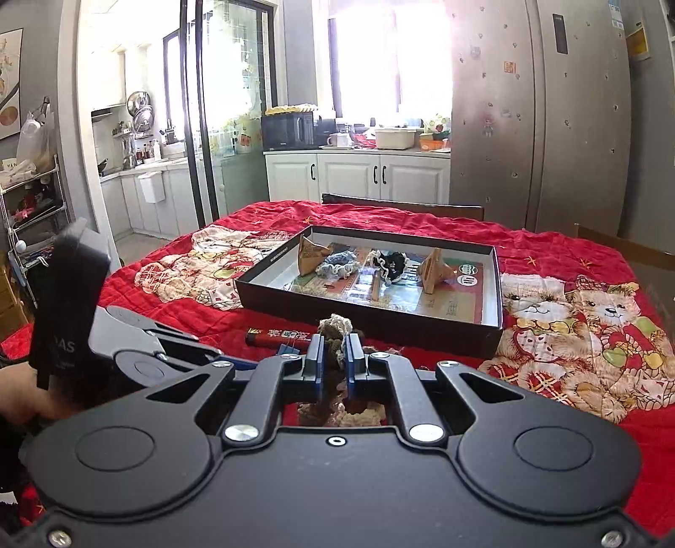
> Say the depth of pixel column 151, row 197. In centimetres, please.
265.5
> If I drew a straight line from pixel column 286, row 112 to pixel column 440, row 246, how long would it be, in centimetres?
192.8
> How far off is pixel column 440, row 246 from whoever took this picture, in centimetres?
48.4
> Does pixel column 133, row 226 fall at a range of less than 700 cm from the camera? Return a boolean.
True
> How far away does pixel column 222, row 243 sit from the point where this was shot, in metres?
0.623
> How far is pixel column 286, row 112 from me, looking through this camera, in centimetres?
201.9
